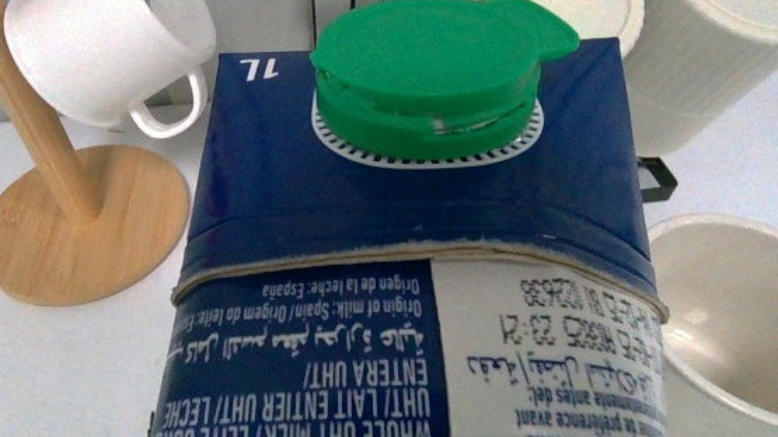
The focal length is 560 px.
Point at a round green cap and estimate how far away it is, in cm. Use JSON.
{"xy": [432, 77], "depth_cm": 7.3}
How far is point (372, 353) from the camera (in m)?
0.060
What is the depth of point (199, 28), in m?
0.267
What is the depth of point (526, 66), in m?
0.074
